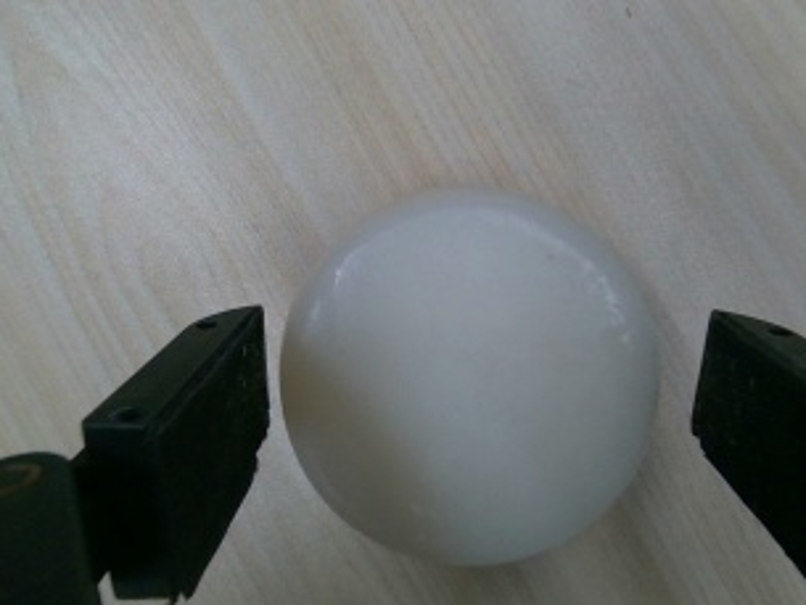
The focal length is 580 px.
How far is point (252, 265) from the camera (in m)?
0.128
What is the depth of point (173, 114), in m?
0.126
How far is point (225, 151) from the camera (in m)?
0.127
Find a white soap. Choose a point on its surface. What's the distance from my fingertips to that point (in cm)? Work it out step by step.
Where the fingertips would meet: at (469, 329), depth ≈ 11.2 cm
White soap: at (469, 368), depth ≈ 9.2 cm
Ahead = object depth - fingertip depth = 9.2 - 11.2 = -2.0 cm
Right of the fingertips ≈ -0.2 cm
Down from the fingertips ≈ 0.5 cm
Total distance = sqrt(ahead^2 + right^2 + down^2) = sqrt((-2.0)^2 + (-0.2)^2 + 0.5^2) = 2.1 cm
